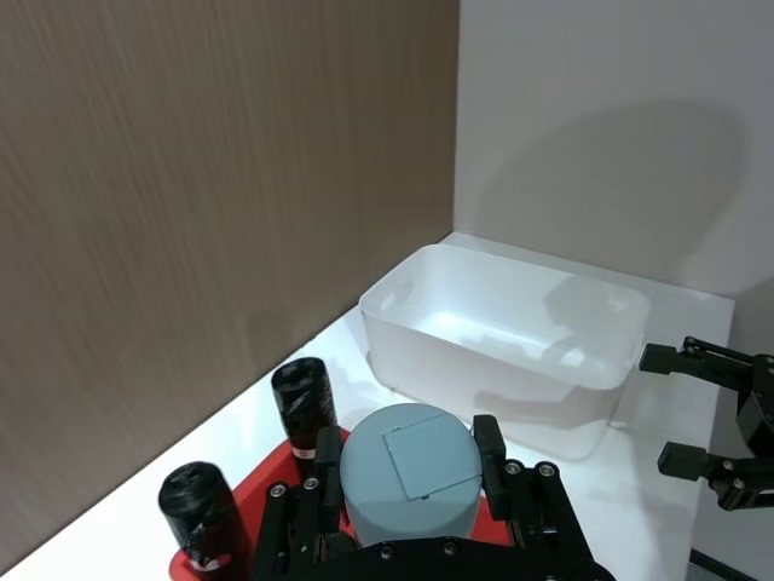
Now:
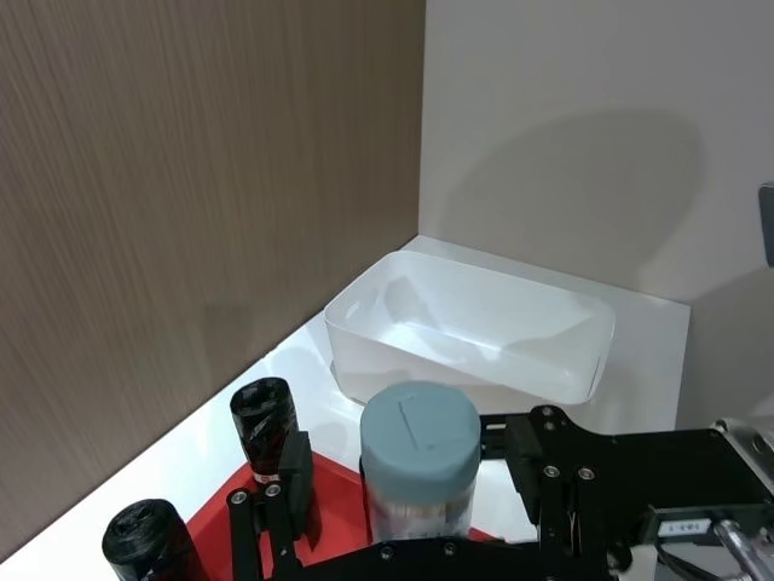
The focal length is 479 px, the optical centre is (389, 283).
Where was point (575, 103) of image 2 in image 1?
[609, 94]
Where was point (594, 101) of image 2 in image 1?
[629, 91]
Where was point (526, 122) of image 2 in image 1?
[560, 116]
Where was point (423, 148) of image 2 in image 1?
[457, 145]
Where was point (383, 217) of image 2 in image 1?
[418, 213]
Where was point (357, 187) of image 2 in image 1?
[392, 183]
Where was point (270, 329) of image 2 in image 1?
[309, 321]
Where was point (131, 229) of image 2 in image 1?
[181, 223]
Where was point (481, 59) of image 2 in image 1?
[514, 55]
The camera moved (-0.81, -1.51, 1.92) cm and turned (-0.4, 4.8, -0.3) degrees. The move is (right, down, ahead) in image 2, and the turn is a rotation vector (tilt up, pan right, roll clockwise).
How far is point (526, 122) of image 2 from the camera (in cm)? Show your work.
In image 1: (560, 116)
Lens distortion: small
With the camera's turn undone = (560, 116) rotated by (0.4, -4.8, 0.3) degrees = (517, 117)
Disparity in x = 517 - 526 = -9 px, too small to triangulate
Estimated depth ≈ 75.9 cm
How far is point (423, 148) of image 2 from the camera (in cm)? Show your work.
In image 1: (457, 145)
Lens distortion: small
With the camera's turn undone = (457, 145) rotated by (0.4, -4.8, 0.3) degrees = (417, 143)
Disparity in x = 417 - 423 = -6 px, too small to triangulate
Estimated depth ≈ 87.8 cm
